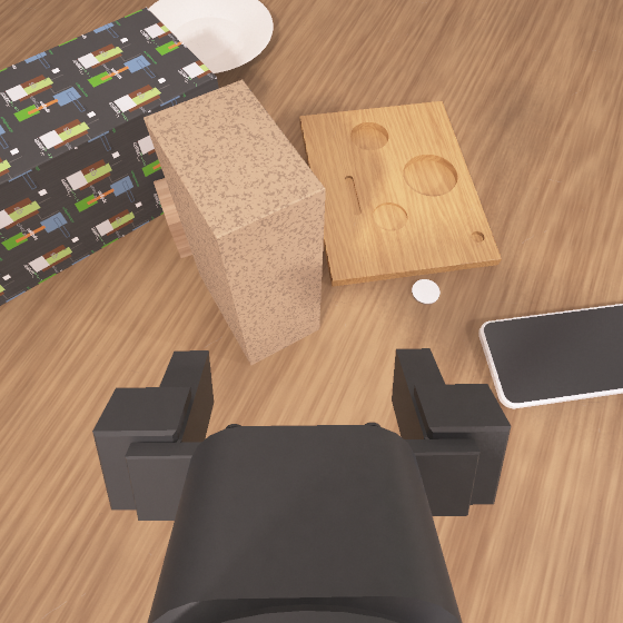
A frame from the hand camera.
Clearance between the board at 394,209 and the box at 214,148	2.9 cm
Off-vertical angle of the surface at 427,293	90°
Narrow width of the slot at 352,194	0.8 cm
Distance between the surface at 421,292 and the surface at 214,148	22.0 cm
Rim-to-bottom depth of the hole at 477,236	0.4 cm
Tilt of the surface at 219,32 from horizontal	0°
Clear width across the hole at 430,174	4.9 cm
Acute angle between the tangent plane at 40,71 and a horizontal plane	0°
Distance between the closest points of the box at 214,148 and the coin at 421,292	8.3 cm
